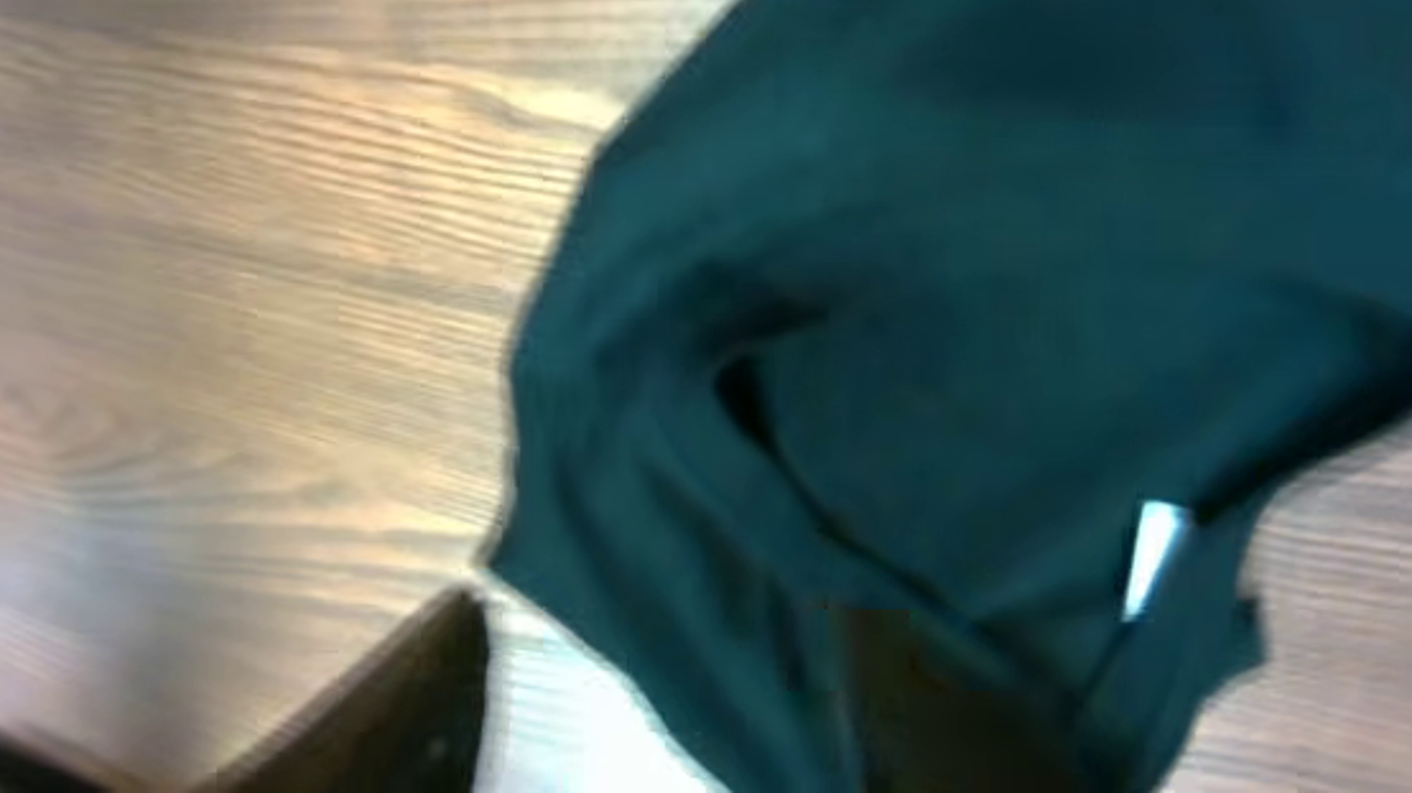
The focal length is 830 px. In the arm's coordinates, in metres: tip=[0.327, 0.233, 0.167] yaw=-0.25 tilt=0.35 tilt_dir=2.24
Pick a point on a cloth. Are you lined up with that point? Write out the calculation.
Cloth: at (1013, 269)
Where the gripper would land: (821, 323)
Offset right in the picture ≈ 0.055 m
Offset up in the picture ≈ 0.021 m
Picture right, in the arm's axes = (cos(yaw), sin(yaw)) = (cos(-0.25), sin(-0.25)) = (0.969, -0.247)
Picture up, in the arm's axes = (-sin(yaw), cos(yaw)) = (0.247, 0.969)
Move = offset right * picture right + offset up * picture up = 0.055 * (0.969, -0.247) + 0.021 * (0.247, 0.969) = (0.058, 0.007) m
New position = tip + move = (0.327, 0.233) + (0.058, 0.007) = (0.385, 0.240) m
Length of the move = sqrt(0.058^2 + 0.007^2) = 0.058 m
Lined up (within 0.02 m)? 0.058 >= 0.02, so no
